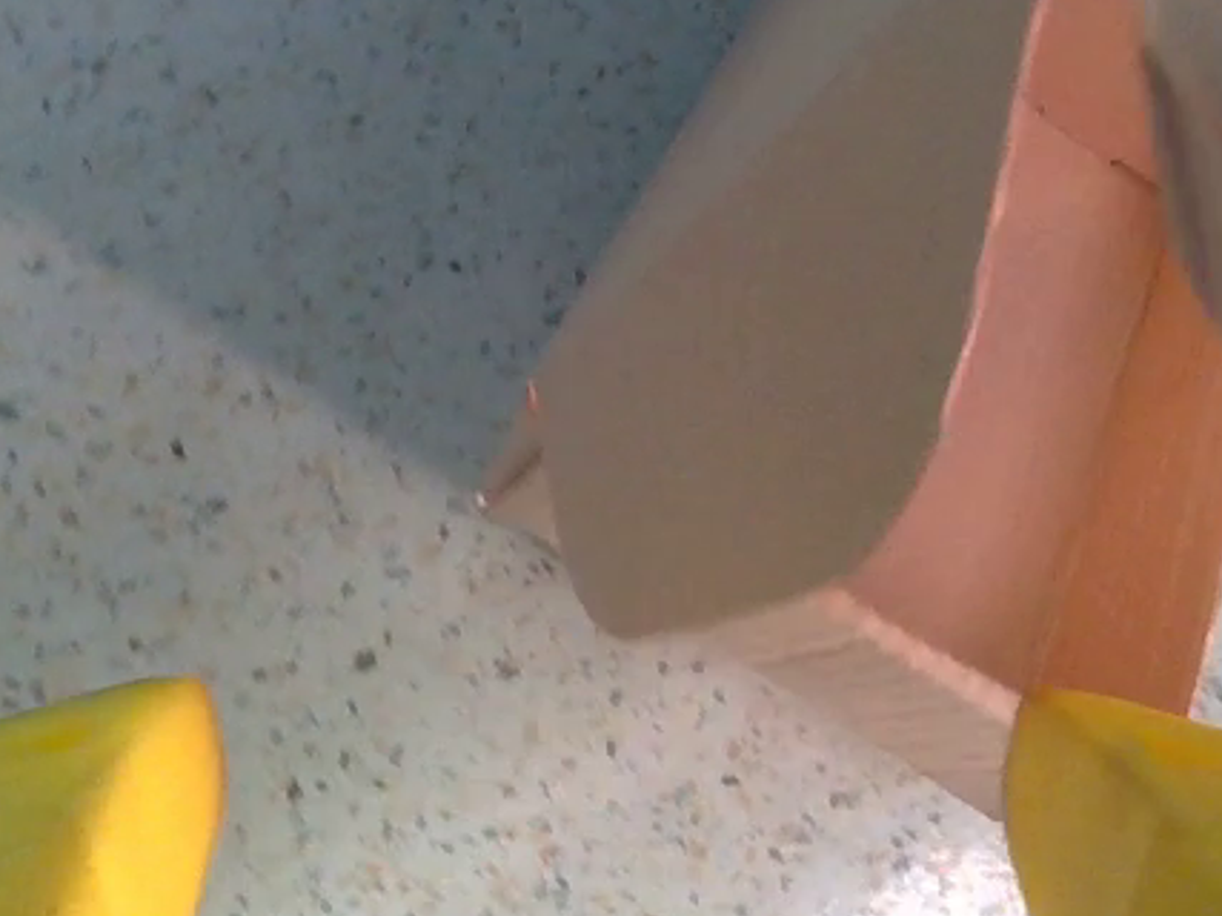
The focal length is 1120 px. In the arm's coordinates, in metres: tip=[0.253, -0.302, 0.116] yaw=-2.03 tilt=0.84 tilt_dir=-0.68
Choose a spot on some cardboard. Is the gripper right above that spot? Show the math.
Cardboard: at (891, 410)
Spot straight below the gripper: (467, 737)
Gap right in the image ≈ 0.011 m
Gap up in the image ≈ 0.021 m
Image right, in the arm's axes = (cos(yaw), sin(yaw)) = (cos(-2.03), sin(-2.03)) = (-0.443, -0.896)
Image up, in the arm's axes = (-sin(yaw), cos(yaw)) = (0.896, -0.443)
Move = gap right × image right + gap up × image up = 0.011 × (-0.443, -0.896) + 0.021 × (0.896, -0.443) = (0.014, -0.019) m
New position = tip + move = (0.253, -0.302) + (0.014, -0.019) = (0.267, -0.321) m
Length of the move = √(0.014² + (-0.019)²) = 0.024 m
Lined up (within 0.02 m)? 0.024 ≥ 0.02, so no
